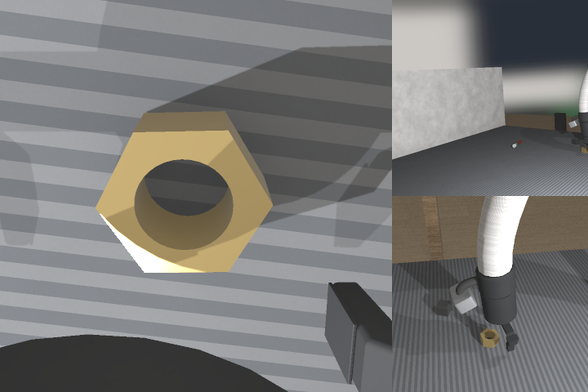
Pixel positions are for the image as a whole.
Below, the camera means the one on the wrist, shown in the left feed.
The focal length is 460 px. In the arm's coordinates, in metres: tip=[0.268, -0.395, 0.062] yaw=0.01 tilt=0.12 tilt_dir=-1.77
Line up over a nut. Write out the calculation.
Nut: at (175, 233)
Where the gripper would land: (162, 259)
Gap right in the image ≈ 0.005 m
Gap up in the image ≈ 0.013 m
Image right, in the arm's axes = (cos(yaw), sin(yaw)) = (cos(0.01), sin(0.01)) = (1.000, 0.010)
Image up, in the arm's axes = (-sin(yaw), cos(yaw)) = (-0.010, 1.000)
Move = gap right × image right + gap up × image up = 0.005 × (1.000, 0.010) + 0.013 × (-0.010, 1.000) = (0.005, 0.013) m
Goal = tip + move = (0.268, -0.395) + (0.005, 0.013) = (0.273, -0.382) m
Distance to move = √(0.005² + 0.013²) = 0.014 m
Already lined up (within 0.02 m)? 0.014 < 0.02, so yes
